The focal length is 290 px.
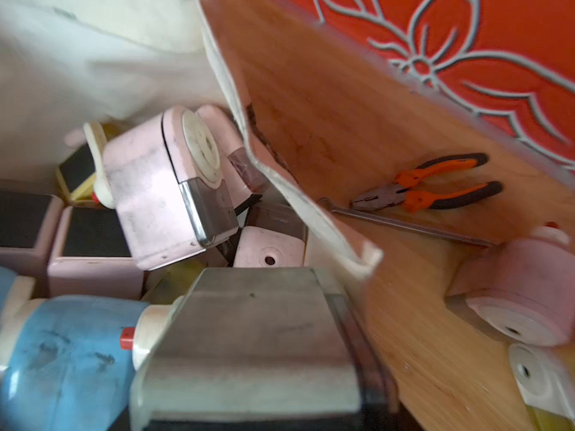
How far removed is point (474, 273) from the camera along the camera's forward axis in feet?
0.910

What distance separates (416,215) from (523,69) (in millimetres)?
196

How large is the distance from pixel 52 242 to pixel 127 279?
0.051 meters

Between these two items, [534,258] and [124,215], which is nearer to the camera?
[124,215]

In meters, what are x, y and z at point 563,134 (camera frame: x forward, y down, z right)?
(0.363, -0.088, 0.321)

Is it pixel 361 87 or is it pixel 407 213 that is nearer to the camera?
pixel 407 213

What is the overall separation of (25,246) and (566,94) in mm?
510

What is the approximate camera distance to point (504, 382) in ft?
0.923

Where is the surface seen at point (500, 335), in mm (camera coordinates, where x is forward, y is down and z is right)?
(269, 99, 187)

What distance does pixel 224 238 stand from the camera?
0.602ft

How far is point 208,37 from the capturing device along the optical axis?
0.118 metres

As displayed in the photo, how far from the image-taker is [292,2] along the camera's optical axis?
470mm

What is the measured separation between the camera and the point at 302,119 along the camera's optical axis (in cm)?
37.4

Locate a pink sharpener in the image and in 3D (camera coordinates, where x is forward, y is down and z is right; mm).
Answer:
[166,198], at (164, -9, -72)

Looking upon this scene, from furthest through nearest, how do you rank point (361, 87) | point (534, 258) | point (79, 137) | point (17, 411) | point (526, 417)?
point (361, 87) > point (526, 417) > point (534, 258) > point (79, 137) > point (17, 411)

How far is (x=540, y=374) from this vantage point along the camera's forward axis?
25.4 cm

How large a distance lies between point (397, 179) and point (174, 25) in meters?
0.275

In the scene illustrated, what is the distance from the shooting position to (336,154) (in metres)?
0.357
